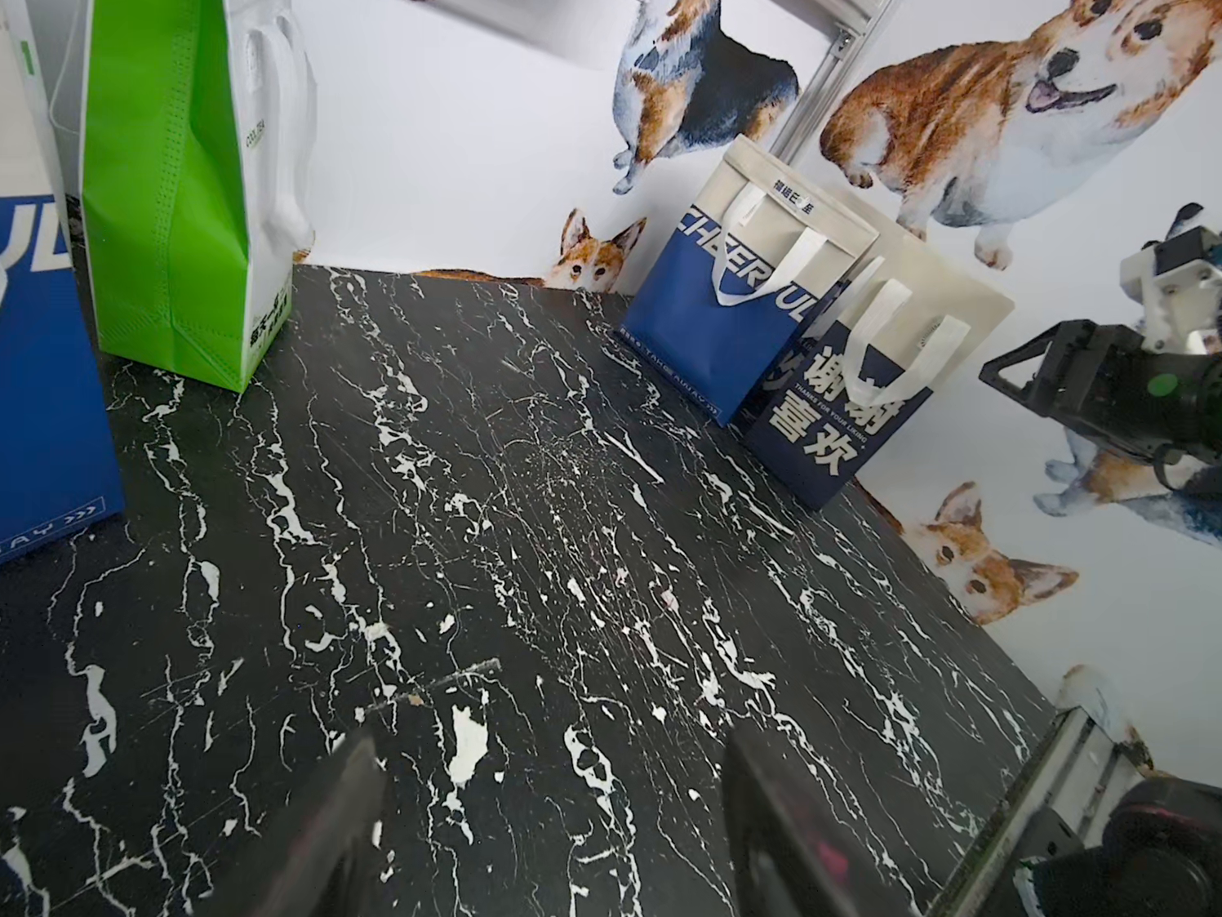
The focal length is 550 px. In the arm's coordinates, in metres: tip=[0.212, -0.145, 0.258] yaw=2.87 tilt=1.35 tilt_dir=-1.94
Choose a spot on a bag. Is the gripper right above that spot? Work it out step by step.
Bag: pixel (199, 109)
Spot straight below the gripper: below the image
Gap right in the image ≈ -0.191 m
Gap up in the image ≈ 0.296 m
Image right, in the arm's axes = (cos(yaw), sin(yaw)) = (cos(2.87), sin(2.87)) = (-0.963, 0.268)
Image up, in the arm's axes = (-sin(yaw), cos(yaw)) = (-0.268, -0.963)
Move = gap right × image right + gap up × image up = -0.191 × (-0.963, 0.268) + 0.296 × (-0.268, -0.963) = (0.105, -0.336) m
Target = tip + move = (0.212, -0.145) + (0.105, -0.336) = (0.317, -0.481) m
Distance to move = √(0.105² + (-0.336)²) = 0.352 m
Lined up (within 0.02 m)? 0.352 ≥ 0.02, so no
